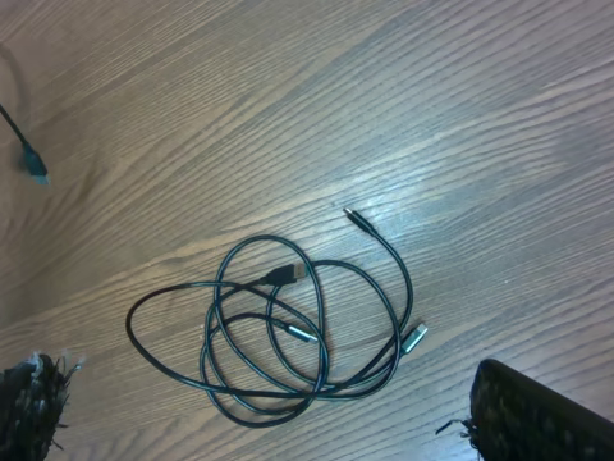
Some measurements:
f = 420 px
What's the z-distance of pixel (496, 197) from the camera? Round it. 37 cm
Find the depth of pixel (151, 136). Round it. 44 cm
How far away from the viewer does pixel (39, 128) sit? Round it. 47 cm
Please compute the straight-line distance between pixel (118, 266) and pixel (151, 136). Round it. 15 cm
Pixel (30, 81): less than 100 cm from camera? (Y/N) Y
